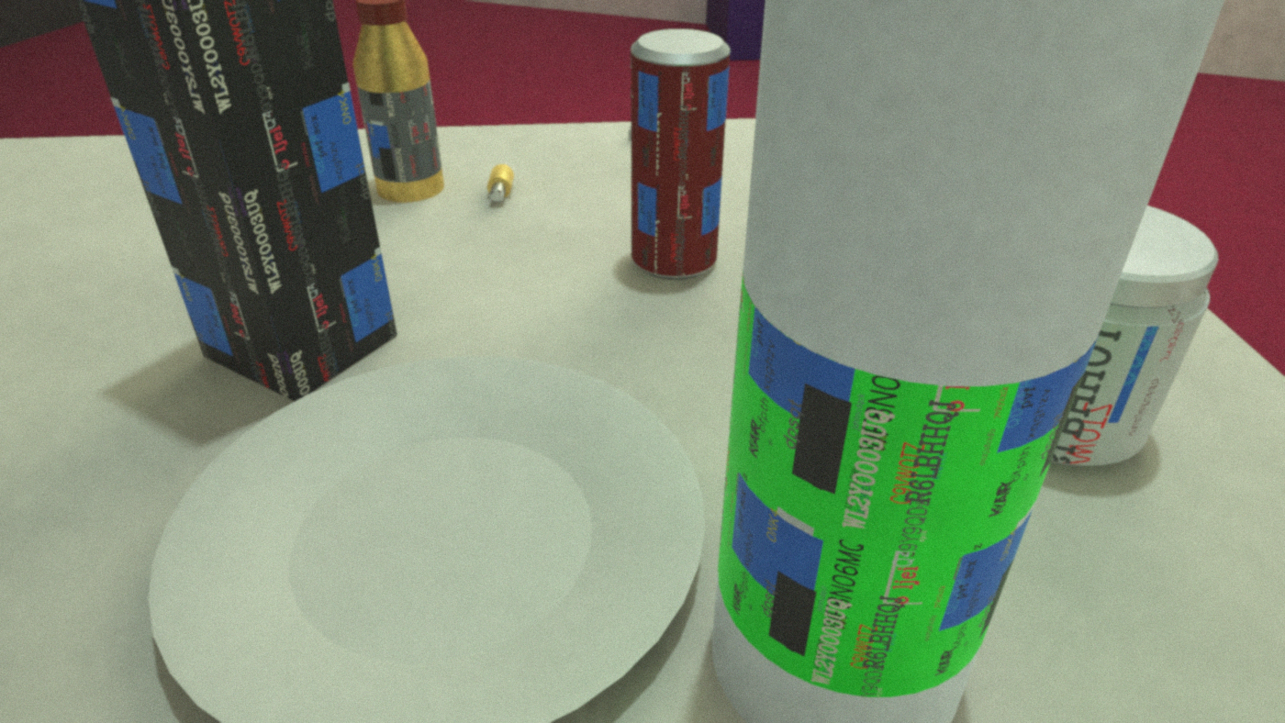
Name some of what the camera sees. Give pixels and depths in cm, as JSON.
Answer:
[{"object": "plug", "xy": [500, 183], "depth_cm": 60.6}, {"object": "can", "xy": [677, 150], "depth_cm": 47.4}]

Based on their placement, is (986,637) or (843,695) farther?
(986,637)

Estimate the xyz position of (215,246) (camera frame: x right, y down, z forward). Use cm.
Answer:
(-19.2, -5.2, 39.4)

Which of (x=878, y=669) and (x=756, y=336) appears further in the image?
(x=878, y=669)

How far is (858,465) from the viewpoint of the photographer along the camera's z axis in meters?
0.207

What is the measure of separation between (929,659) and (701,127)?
1.013ft

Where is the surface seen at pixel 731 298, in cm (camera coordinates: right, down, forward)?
(5.2, -3.7, 50.9)

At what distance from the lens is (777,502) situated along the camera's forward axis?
0.759ft

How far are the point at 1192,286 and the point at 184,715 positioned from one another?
39.9 centimetres

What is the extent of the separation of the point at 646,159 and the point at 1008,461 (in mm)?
321

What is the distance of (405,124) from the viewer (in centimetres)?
57.8

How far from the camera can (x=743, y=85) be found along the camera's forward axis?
2.769 meters

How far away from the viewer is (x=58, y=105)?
259.9 cm

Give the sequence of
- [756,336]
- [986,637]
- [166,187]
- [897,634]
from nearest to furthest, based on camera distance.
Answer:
[756,336] → [897,634] → [986,637] → [166,187]

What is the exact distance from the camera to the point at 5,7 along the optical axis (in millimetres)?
3041

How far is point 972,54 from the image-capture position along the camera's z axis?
149mm

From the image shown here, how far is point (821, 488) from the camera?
217 mm

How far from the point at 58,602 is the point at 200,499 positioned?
2.36 inches
